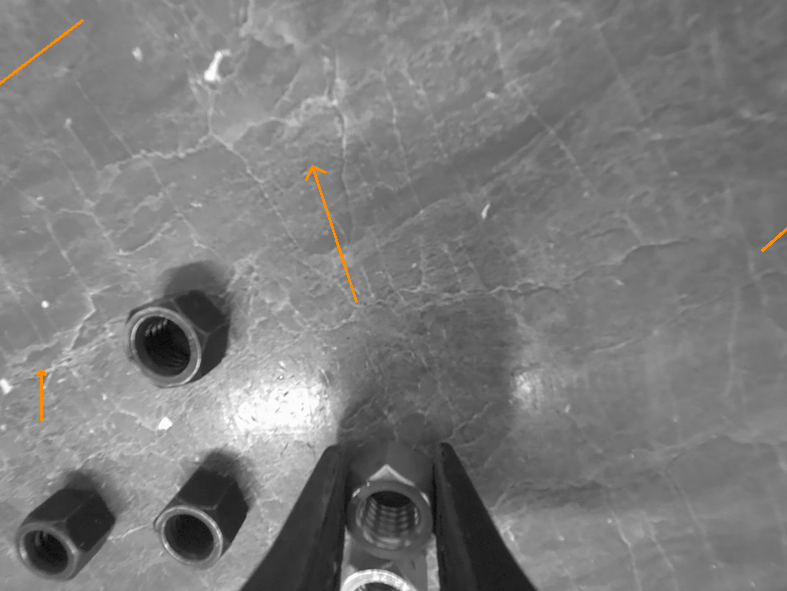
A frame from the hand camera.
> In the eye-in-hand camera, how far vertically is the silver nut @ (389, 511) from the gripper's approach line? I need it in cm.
down by 1.0 centimetres
